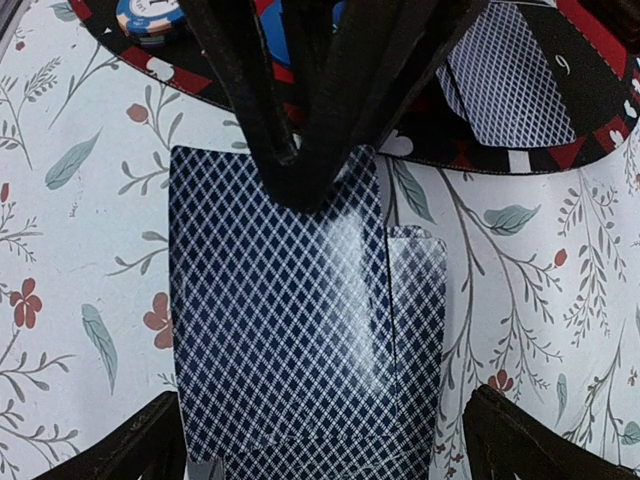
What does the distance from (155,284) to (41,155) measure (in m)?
0.078

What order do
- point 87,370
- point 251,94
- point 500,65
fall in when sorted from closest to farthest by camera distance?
point 251,94, point 87,370, point 500,65

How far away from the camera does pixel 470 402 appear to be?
3.47 inches

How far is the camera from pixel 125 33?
110 mm

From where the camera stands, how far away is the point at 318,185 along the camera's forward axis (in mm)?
85

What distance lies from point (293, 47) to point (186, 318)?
0.269 feet

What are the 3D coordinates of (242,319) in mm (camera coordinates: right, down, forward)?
(-20, 21, 82)

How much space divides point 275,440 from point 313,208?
63 millimetres

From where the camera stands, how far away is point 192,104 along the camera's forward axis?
11.5cm

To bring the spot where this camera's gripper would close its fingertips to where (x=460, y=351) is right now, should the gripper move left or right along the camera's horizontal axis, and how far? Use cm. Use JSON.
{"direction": "right", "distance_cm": 4.9}

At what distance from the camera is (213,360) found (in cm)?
7.9

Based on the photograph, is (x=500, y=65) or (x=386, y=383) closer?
(x=386, y=383)

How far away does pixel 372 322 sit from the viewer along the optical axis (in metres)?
0.087

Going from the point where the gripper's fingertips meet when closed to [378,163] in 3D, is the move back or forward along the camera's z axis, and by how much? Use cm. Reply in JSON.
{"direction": "forward", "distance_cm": 2.6}

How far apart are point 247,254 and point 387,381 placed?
1.97 inches

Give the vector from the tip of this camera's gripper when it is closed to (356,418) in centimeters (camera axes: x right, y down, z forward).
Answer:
(0.8, -0.4, -1.1)

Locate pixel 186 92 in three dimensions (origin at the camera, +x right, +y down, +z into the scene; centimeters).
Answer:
(-5.1, -5.5, 11.4)

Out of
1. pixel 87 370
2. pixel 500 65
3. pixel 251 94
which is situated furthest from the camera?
pixel 500 65

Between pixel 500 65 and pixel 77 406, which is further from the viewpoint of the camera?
pixel 500 65

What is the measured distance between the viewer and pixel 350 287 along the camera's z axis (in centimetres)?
8.8

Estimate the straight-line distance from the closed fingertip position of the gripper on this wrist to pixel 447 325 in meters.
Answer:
0.052

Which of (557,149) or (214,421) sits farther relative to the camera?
(557,149)

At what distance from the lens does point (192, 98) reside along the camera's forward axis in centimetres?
11.5

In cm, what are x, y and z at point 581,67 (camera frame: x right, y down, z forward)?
(15.9, -10.4, 14.8)

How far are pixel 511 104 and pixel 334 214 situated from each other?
0.103m

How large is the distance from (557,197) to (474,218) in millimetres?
51

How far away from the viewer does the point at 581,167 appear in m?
0.135
